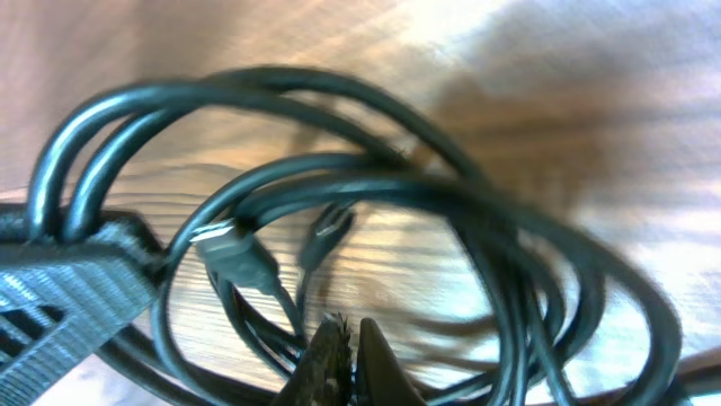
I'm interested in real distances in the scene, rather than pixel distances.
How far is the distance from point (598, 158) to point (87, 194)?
12.0 cm

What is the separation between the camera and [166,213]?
0.192 metres

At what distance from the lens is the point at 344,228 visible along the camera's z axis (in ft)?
0.454

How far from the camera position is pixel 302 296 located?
161 millimetres

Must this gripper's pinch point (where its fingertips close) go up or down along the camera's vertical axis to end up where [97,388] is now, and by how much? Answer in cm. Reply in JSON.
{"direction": "down", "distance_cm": 12.5}

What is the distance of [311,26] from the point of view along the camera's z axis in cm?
12.4

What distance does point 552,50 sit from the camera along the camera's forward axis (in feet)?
0.311

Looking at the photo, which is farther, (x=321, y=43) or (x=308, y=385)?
(x=321, y=43)

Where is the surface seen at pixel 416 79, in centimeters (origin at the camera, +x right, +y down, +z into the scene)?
(1.8, -3.8, 11.3)

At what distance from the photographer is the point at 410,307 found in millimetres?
139

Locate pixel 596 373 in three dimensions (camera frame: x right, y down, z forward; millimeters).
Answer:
(75, 54, 114)

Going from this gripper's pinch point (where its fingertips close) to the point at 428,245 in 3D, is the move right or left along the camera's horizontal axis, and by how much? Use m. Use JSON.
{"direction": "right", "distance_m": 0.025}

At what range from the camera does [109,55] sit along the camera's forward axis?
176mm

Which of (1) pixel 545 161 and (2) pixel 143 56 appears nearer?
(1) pixel 545 161

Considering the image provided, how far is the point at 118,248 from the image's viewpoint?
7.0 cm

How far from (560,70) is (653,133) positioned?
27 millimetres

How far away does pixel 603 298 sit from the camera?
0.332 ft

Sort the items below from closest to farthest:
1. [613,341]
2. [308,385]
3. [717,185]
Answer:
[308,385], [717,185], [613,341]

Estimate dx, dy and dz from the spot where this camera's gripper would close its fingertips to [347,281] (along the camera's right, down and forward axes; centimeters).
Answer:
(-0.4, -0.2, 5.4)

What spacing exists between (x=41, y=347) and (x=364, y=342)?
0.205 ft

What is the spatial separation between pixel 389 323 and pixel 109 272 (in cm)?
10.3

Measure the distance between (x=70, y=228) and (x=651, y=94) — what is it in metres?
0.131

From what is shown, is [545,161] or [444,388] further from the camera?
[444,388]

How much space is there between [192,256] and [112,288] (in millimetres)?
129

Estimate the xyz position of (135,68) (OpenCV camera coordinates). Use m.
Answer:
(-0.104, -0.062, 0.170)

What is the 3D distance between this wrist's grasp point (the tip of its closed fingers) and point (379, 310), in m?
0.053

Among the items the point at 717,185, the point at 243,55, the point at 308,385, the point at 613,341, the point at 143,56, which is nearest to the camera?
the point at 308,385
